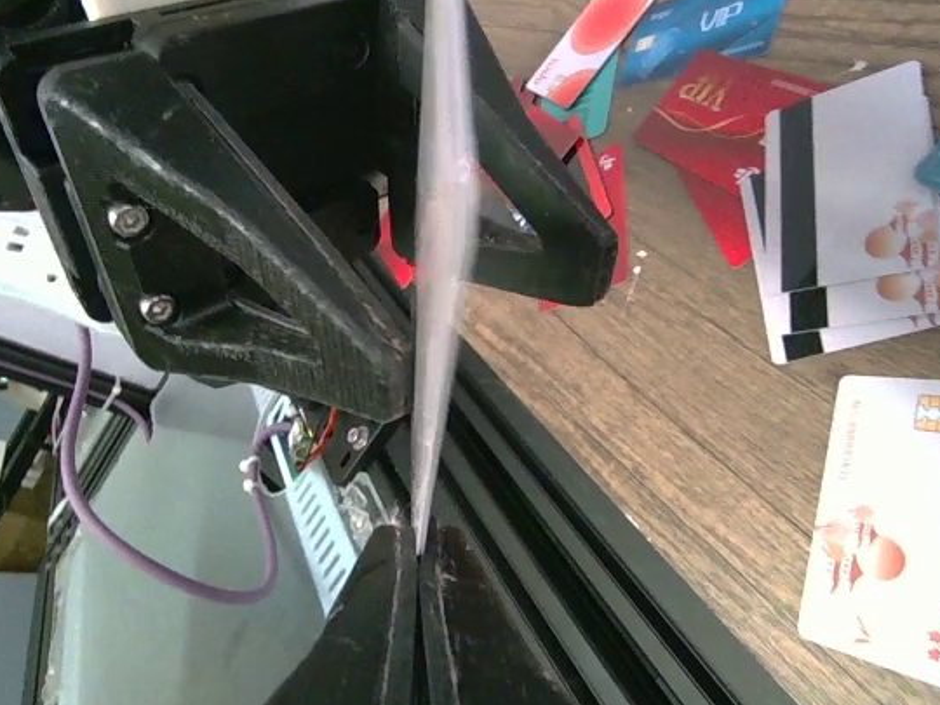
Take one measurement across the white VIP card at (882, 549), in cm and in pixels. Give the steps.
True size ≈ 8.5 cm
Edge pixels: (882, 378), (882, 665)
Size in pixels = 665 - 378 = 287 px
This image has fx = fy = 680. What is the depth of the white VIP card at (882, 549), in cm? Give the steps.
Depth = focal length * true size / size in pixels = 680 * 8.5 / 287 = 20.1 cm
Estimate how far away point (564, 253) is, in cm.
12.6
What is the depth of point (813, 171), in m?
0.262
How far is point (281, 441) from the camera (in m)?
0.504
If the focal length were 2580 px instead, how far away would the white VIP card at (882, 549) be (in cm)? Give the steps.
Depth = focal length * true size / size in pixels = 2580 * 8.5 / 287 = 76.4 cm
